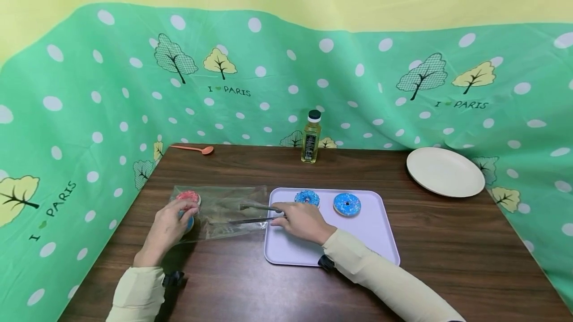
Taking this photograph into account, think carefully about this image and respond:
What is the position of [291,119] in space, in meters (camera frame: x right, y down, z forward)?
(0.038, -0.139, 0.623)

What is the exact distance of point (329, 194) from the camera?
558 millimetres

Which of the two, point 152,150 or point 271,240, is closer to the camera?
point 271,240

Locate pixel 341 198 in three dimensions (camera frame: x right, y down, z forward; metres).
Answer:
(0.164, 0.109, 0.548)

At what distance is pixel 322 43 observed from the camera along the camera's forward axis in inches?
14.97

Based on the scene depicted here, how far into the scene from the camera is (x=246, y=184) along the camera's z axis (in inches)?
24.65

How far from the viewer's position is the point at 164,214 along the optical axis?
16.89 inches

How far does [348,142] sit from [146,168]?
0.650 meters

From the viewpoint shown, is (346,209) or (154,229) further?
(346,209)

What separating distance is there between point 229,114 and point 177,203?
0.316 m

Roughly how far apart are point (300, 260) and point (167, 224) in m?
0.295

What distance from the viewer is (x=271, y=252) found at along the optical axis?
487 millimetres

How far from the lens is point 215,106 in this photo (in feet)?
1.976

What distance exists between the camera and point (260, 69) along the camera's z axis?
1.621 ft

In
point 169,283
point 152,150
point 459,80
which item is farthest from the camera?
point 152,150

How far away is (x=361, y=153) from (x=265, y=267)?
485 millimetres

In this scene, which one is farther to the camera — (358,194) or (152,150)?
(152,150)

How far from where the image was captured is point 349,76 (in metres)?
0.441

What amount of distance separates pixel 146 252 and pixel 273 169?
0.393m

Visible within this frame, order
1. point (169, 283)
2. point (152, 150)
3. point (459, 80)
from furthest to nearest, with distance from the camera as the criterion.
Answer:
point (152, 150) → point (459, 80) → point (169, 283)

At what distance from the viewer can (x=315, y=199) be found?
1.810 feet

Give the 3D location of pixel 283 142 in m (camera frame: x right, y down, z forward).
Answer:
(0.014, -0.072, 0.710)

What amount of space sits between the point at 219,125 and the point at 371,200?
515 mm
